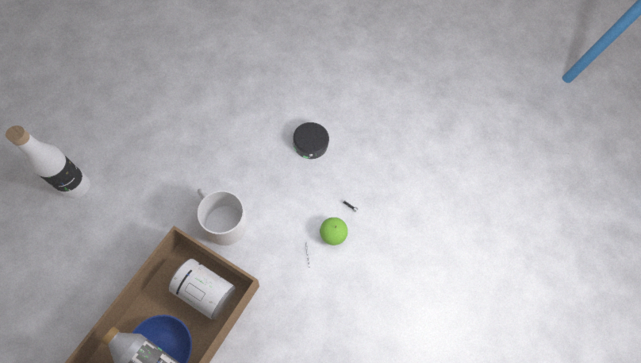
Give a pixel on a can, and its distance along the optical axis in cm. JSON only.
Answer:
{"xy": [201, 288], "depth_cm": 77.6}

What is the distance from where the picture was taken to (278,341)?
0.824m

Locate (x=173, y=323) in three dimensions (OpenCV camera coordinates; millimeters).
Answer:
(-285, 275, 801)

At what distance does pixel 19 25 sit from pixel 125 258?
705 mm

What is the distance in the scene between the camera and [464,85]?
111.8cm

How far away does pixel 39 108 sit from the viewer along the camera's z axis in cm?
97.9

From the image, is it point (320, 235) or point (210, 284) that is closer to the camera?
point (210, 284)

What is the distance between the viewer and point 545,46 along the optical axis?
1.200m

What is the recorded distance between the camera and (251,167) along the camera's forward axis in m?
0.967

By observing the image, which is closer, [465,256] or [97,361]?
[97,361]

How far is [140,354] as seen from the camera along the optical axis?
0.692 metres

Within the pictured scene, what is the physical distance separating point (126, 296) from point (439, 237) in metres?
0.659

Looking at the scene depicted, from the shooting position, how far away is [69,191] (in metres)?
0.868

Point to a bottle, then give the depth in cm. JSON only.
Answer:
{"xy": [140, 354], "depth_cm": 69.2}

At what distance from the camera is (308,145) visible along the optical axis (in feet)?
3.163

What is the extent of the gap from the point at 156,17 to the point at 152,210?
1.809 ft

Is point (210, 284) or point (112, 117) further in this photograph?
point (112, 117)

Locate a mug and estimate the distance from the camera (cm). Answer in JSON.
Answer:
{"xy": [222, 217], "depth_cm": 91.0}

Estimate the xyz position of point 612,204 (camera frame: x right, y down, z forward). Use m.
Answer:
(0.704, 0.055, 1.015)
